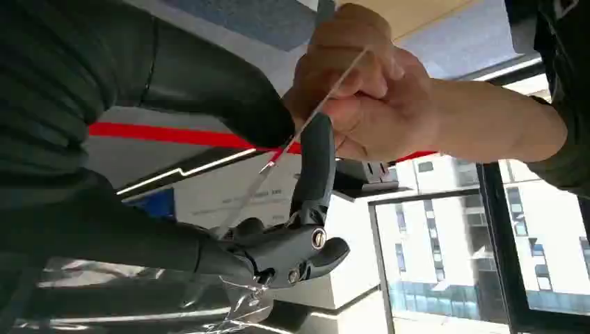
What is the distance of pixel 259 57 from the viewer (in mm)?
1979

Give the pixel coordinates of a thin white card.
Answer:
[274,157]

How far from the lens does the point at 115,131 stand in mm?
699
